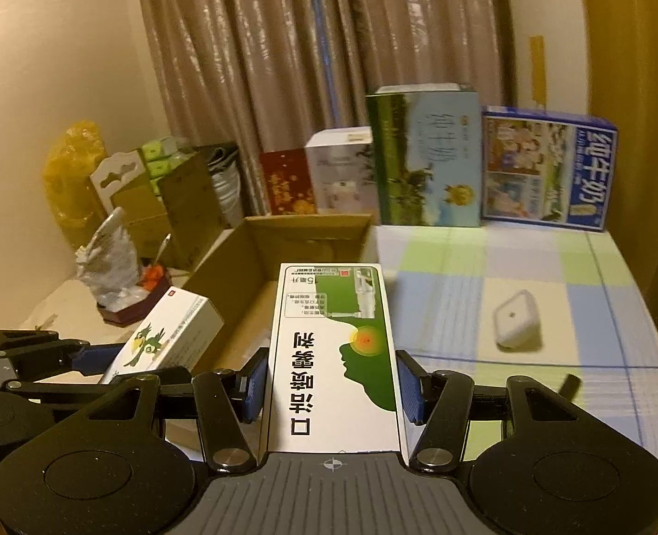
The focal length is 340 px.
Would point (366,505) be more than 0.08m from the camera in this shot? no
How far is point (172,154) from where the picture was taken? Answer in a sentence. The estimated depth of point (172,154) from the camera is 136.7cm.
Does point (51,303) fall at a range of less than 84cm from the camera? no
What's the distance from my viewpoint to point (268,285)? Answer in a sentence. Relative to the camera, point (268,285) sits at a depth of 59.8cm.
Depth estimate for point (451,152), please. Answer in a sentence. Looking through the camera, point (451,152) is about 57.3cm away.
